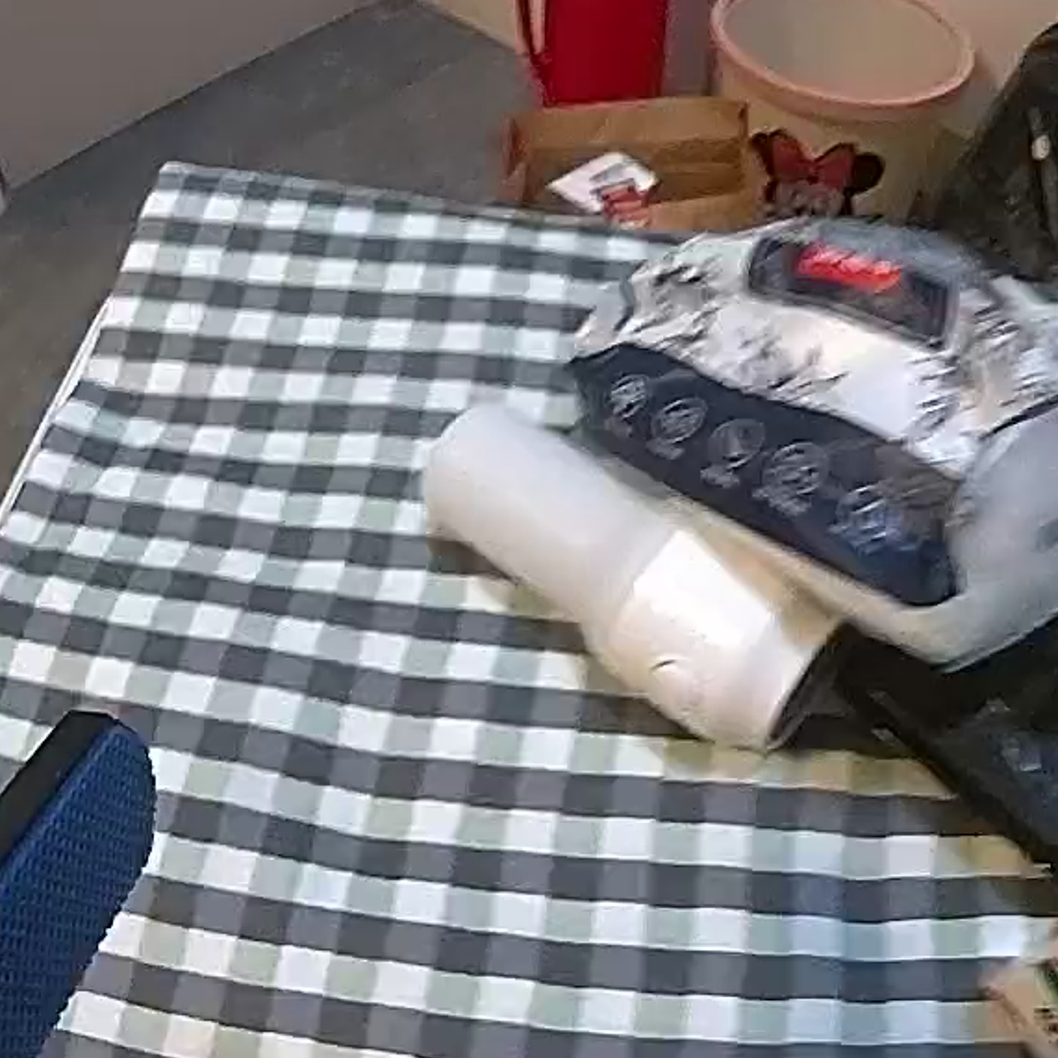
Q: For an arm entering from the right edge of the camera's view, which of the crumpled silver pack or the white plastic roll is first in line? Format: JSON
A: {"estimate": "the crumpled silver pack"}
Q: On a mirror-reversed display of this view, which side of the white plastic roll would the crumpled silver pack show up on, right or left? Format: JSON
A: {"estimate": "left"}
